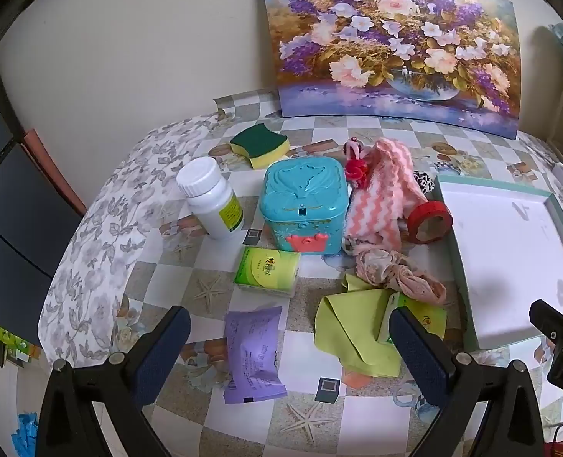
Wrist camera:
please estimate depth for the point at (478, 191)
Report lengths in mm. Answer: 262
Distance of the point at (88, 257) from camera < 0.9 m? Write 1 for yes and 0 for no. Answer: 1
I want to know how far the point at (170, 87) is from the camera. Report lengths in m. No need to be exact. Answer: 0.55
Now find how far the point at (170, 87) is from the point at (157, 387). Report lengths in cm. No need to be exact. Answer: 74
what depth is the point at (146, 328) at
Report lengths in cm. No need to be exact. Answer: 25
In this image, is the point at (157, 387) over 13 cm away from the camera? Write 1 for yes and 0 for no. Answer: 0
